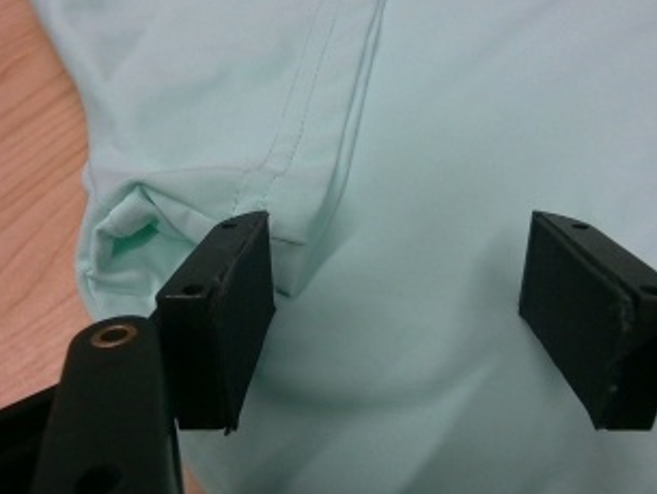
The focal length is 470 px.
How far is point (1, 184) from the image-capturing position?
0.130 m

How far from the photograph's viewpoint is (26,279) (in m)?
0.116

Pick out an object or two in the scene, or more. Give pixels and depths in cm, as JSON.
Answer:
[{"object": "folded sleeve", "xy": [173, 149], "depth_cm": 12.4}]

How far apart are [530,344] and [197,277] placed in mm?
66

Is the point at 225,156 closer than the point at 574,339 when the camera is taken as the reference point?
No

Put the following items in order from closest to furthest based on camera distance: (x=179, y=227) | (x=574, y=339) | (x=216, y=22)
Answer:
(x=574, y=339), (x=179, y=227), (x=216, y=22)

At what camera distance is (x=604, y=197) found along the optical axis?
4.60 inches

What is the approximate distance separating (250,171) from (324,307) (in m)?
0.039

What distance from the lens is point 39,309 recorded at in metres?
0.113

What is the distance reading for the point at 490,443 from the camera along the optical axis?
0.084 m

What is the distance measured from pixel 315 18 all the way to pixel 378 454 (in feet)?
0.435

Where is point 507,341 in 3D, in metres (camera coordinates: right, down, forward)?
(0.036, 0.019, 0.093)

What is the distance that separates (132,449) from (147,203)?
0.070 m

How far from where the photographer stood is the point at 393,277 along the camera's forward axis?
0.101 meters

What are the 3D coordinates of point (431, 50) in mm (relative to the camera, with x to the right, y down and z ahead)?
(32, -60, 142)

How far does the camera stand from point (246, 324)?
3.27 inches

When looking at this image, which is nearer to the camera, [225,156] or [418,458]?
[418,458]

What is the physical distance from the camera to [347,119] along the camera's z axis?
0.126 meters
